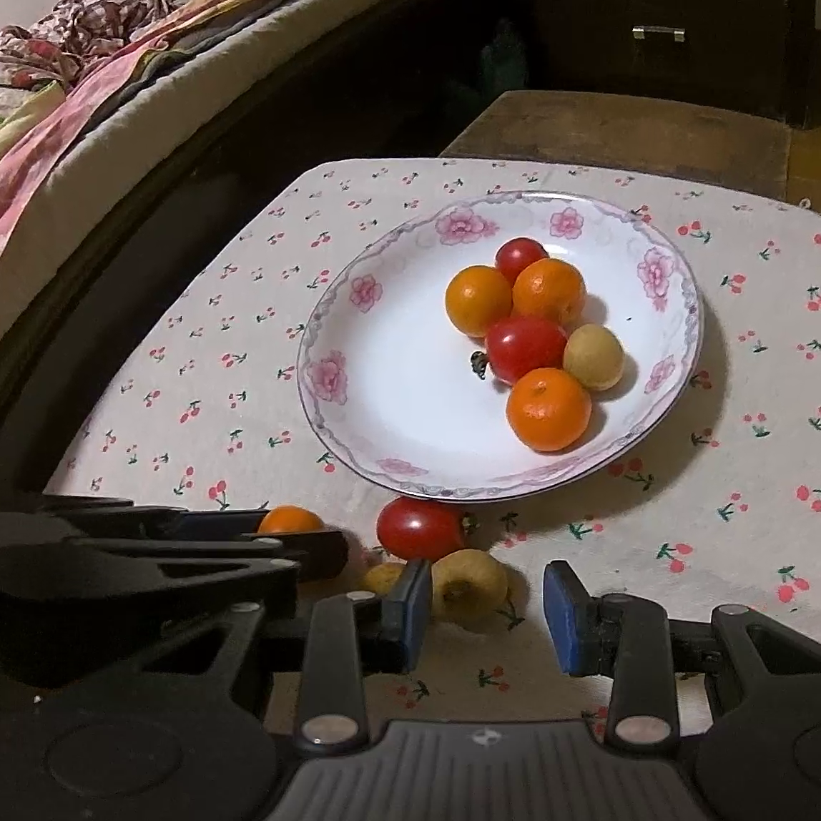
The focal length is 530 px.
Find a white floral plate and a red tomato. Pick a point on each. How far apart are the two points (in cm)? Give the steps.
White floral plate: pixel (395, 410), depth ≈ 24.8 cm
Red tomato: pixel (420, 528), depth ≈ 19.9 cm
Gap across the image ≈ 5.1 cm
Depth gap = 24.8 − 19.9 = 4.9 cm
Distance = √(gap across the image² + depth gap²) = √(5.1² + 4.9²) = 7.1 cm
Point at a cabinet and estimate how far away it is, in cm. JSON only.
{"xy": [660, 23], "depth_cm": 67.1}
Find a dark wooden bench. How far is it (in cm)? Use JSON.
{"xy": [624, 124], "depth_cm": 37.2}
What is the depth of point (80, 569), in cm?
9.6
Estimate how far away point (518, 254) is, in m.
0.251
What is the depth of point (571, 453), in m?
0.207
